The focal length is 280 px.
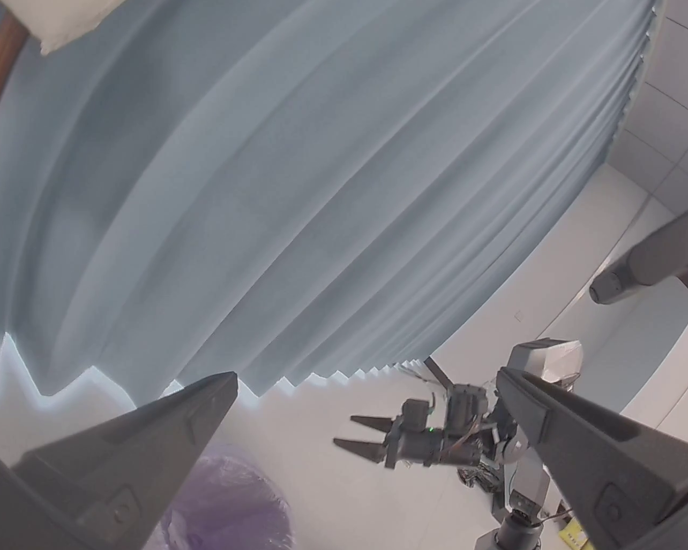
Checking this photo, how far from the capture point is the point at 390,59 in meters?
0.309

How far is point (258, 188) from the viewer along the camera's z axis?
363mm

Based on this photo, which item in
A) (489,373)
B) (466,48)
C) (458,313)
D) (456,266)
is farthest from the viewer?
(489,373)

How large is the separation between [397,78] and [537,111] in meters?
0.506

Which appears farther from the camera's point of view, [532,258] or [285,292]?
[532,258]

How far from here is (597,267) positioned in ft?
6.365

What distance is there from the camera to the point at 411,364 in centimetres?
227.4

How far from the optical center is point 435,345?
7.638 ft

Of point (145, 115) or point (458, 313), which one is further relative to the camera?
point (458, 313)

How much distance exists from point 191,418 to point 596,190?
10.462ft

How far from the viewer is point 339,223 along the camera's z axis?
0.501m

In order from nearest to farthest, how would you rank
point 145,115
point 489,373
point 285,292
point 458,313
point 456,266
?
1. point 145,115
2. point 285,292
3. point 456,266
4. point 458,313
5. point 489,373

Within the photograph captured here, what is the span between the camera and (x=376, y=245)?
2.161ft

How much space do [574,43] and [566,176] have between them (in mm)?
1018

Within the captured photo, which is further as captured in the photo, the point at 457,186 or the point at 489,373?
the point at 489,373

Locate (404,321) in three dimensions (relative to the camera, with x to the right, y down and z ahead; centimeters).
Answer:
(26.5, 21.0, 121.3)

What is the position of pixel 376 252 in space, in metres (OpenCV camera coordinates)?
(0.080, -0.054, 0.665)

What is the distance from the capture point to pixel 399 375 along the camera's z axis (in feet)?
6.215

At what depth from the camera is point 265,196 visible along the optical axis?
36.7 cm

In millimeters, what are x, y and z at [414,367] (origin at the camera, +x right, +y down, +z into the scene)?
(592, 793, 2277)

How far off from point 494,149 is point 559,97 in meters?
0.275

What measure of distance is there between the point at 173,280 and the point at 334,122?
336 mm

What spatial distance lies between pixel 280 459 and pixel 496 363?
7.186 feet
